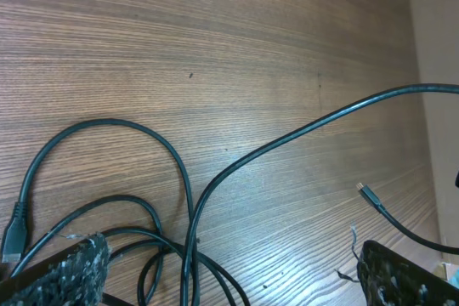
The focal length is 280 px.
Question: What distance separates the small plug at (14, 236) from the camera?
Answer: Around 20.4 cm.

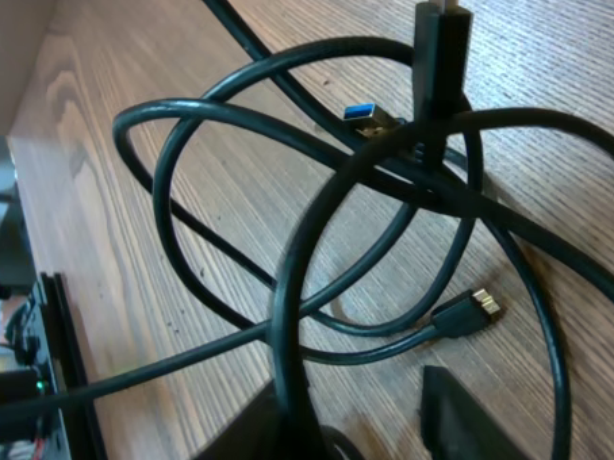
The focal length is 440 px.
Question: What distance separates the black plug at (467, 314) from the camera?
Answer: Around 17.8 cm.

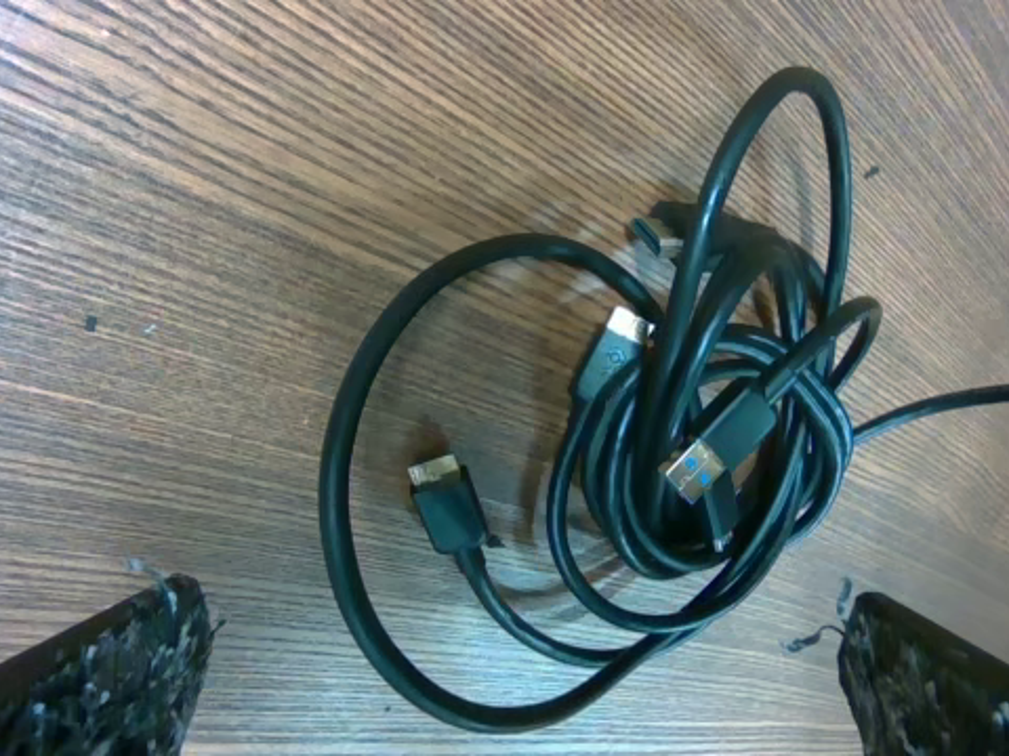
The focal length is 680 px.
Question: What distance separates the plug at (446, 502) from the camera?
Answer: Around 16.8 cm.

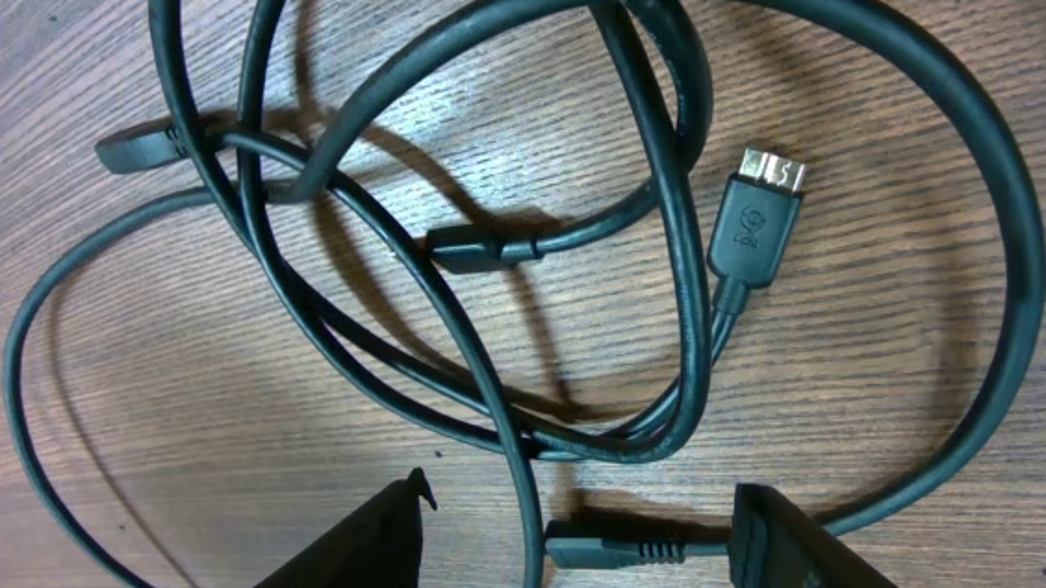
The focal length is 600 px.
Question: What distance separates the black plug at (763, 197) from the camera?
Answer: Around 11.8 cm.

